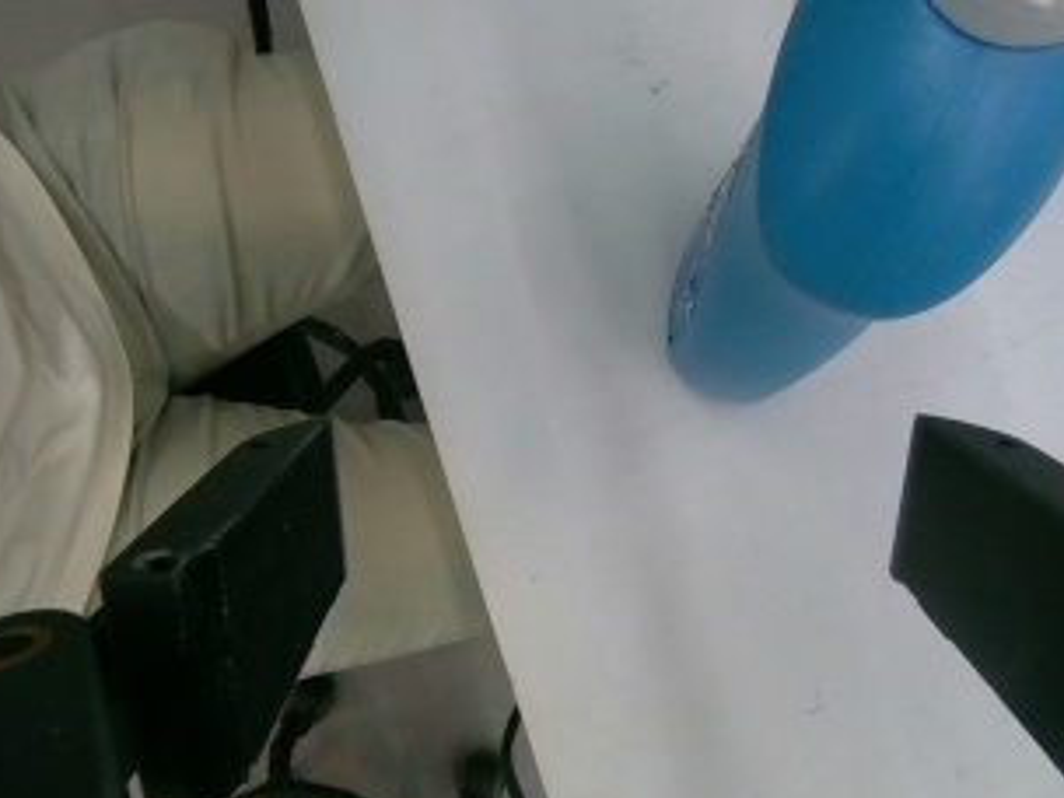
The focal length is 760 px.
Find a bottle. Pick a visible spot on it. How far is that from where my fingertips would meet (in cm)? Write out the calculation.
Where the fingertips would meet: pixel (608, 463), depth ≈ 11.2 cm
Bottle: pixel (894, 173), depth ≈ 12.0 cm
Forward = object depth - fingertip depth = 12.0 - 11.2 = 0.8 cm
Right of the fingertips ≈ 4.6 cm
Down from the fingertips ≈ -4.6 cm
Straight-line distance = √(forward² + right² + down²) = √(0.8² + 4.6² + (-4.6)²) = 6.6 cm
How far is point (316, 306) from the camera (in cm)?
48.6
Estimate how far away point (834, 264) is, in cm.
13.2
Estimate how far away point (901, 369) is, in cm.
27.3
